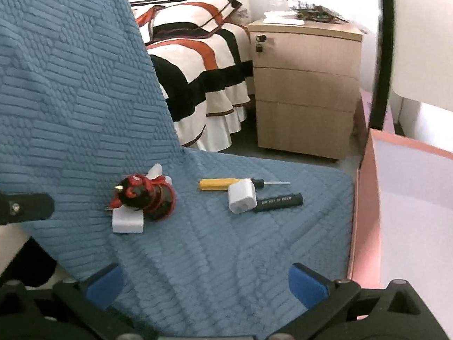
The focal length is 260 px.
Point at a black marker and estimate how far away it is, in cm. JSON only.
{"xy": [279, 202], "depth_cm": 40.8}
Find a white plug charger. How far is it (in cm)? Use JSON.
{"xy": [128, 222], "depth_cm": 40.4}
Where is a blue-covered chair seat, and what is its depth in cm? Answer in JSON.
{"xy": [202, 260], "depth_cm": 36.8}
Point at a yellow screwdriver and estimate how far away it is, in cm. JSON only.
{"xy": [216, 184], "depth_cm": 45.3}
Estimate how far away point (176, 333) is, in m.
0.300
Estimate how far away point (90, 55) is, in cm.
32.6
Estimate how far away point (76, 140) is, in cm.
34.2
